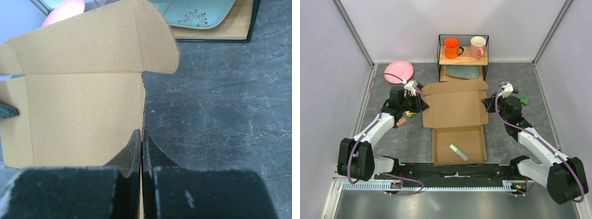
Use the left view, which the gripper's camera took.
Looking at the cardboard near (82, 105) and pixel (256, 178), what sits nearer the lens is pixel (256, 178).
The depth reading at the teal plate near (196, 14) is 15 in.
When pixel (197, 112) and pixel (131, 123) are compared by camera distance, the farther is pixel (197, 112).
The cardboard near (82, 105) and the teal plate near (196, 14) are 12 in apart.
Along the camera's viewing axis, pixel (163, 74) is 15 in out.
